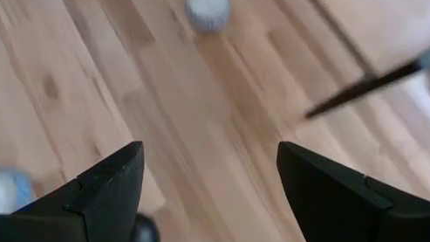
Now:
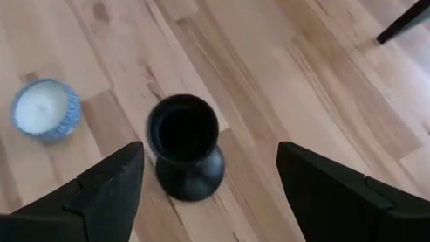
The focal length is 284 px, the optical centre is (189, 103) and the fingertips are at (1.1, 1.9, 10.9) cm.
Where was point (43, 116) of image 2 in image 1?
out of view
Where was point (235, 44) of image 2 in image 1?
[175, 122]
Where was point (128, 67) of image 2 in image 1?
[76, 146]
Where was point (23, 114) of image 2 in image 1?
out of view
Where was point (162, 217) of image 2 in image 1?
out of view
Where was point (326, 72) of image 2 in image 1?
[257, 149]
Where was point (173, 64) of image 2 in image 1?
[117, 142]
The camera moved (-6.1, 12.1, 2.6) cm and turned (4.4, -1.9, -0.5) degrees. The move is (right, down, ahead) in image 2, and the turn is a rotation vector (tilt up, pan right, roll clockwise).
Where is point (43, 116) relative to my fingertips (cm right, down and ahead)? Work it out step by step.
Match in image 1: out of view, so can't triangulate
Estimated depth: about 27.4 cm
Right of the camera: about -14.3 cm
Down from the camera: about 1.3 cm
From the fingertips = (right, down, depth) - fingertips = (-14.3, 1.3, 27.4) - (1.1, 1.9, 10.9) = (-15.4, -0.6, 16.5) cm
Is that point where the fingertips would close? no
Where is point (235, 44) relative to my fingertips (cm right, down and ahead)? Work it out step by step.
Match in image 1: (175, 122)
Lens distortion: small
With the camera's turn undone = (175, 122) rotated by (-4.4, 1.9, 0.5) degrees = (184, 144)
Parallax in y = 144 - 44 = 100 px
Pixels from centre = 144 - 103 = 41 px
Depth = (focal length * move down - pixels from centre * move ahead) / parallax = (284 * 12.1 - 41 * 2.6) / 100 = (3436.4 - 106.6) / 100 = 3329.8 / 100 = 33.3 cm
Right of the camera = (x - centre x) * depth / focal length = (235 - 189) * 33.3 / 284 = 5.4 cm
Down from the camera = (y - centre y) * depth / focal length = (44 - 103) * 33.3 / 284 = -6.9 cm
From the fingertips = (right, down, depth) - fingertips = (5.4, -6.9, 33.3) - (1.1, 1.9, 10.9) = (4.3, -8.8, 22.4) cm
Is that point where the fingertips would close? no
